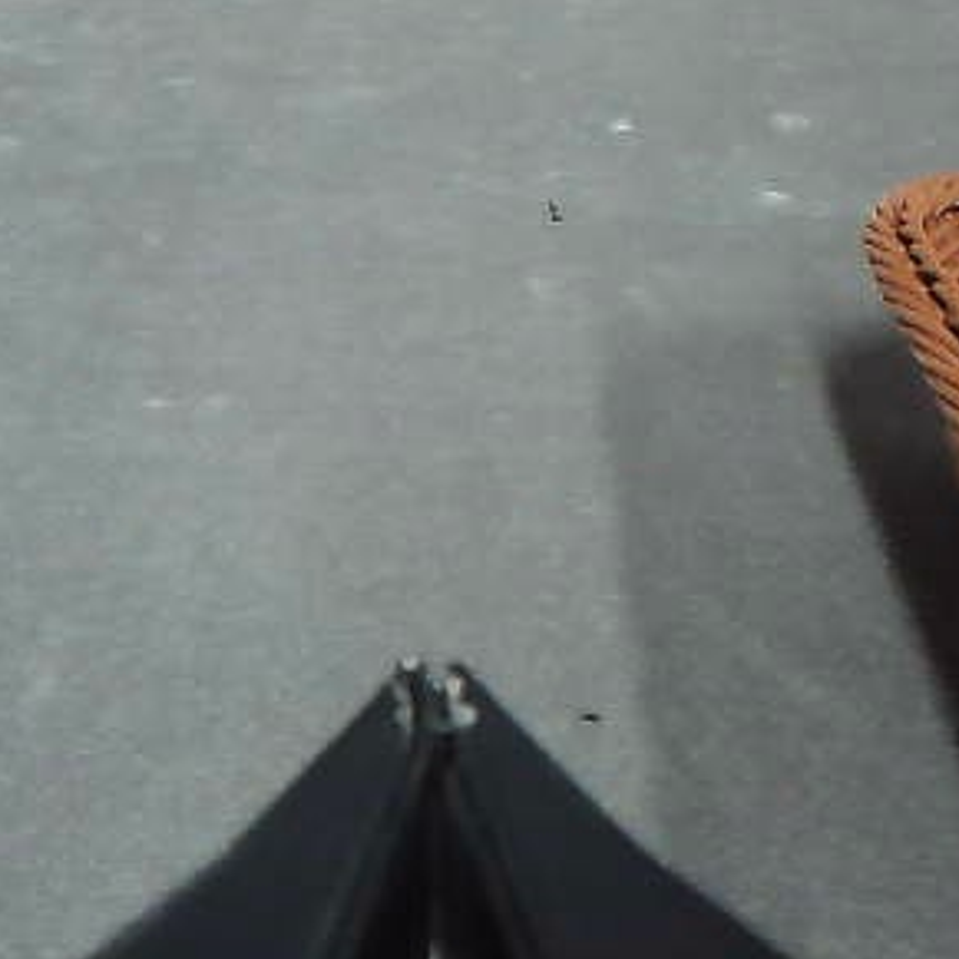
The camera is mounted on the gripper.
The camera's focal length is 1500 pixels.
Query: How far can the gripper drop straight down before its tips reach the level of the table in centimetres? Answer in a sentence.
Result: I'd estimate 11.8 cm.
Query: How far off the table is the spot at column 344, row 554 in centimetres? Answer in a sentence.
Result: It's 0.0 cm up.
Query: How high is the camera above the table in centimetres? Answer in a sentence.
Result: It's 21.1 cm up.
